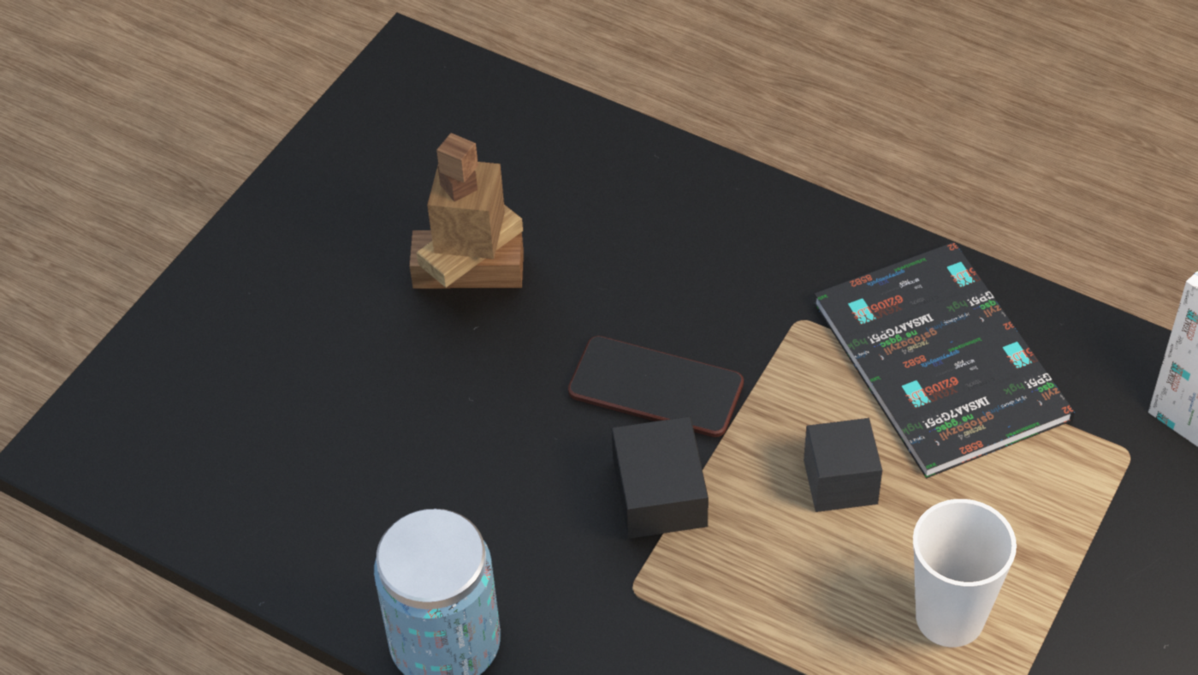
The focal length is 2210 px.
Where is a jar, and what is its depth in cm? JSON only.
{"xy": [437, 594], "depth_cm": 162.7}
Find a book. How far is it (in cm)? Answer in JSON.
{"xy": [942, 359], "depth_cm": 188.9}
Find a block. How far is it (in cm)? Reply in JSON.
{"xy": [457, 158], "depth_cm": 184.2}
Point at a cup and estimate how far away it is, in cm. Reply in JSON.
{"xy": [963, 557], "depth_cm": 173.1}
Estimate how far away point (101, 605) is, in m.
2.55
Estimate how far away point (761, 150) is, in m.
2.95
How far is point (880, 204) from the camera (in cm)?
288.4
